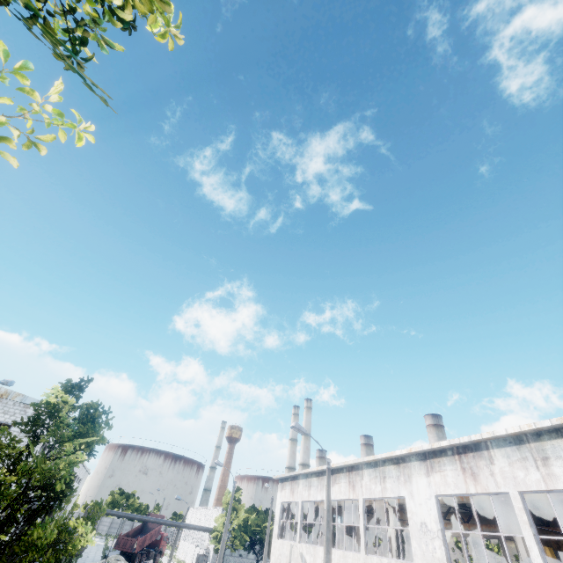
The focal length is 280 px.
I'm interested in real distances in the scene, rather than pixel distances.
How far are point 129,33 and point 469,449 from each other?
59.9 ft

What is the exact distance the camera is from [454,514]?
1163 inches

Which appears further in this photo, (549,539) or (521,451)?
(549,539)

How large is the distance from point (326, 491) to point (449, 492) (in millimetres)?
5836

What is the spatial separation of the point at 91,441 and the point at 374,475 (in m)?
16.1

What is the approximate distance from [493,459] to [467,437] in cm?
116

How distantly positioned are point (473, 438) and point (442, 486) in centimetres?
308

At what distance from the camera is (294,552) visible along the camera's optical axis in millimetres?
22094

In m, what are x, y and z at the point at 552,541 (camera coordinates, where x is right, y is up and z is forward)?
(13.35, -12.78, 13.84)

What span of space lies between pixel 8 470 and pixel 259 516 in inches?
1528

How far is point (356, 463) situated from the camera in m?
19.2

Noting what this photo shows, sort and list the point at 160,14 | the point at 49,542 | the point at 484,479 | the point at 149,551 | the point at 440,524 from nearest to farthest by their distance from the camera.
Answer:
the point at 160,14
the point at 49,542
the point at 484,479
the point at 440,524
the point at 149,551

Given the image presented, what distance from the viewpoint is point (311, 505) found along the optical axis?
2708 cm

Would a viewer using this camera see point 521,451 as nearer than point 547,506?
Yes

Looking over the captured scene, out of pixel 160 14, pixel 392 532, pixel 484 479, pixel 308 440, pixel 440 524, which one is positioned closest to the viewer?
pixel 160 14

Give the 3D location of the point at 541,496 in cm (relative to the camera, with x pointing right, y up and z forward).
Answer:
(1163, -962, 1259)

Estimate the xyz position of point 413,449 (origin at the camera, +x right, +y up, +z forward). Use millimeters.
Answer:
(7294, -9232, 15508)

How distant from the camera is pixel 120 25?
9.18 feet

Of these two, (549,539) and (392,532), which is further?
(392,532)

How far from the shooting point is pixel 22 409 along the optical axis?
23.5m

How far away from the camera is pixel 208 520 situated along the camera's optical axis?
4719cm

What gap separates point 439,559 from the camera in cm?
1270

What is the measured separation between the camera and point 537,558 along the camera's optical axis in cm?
995
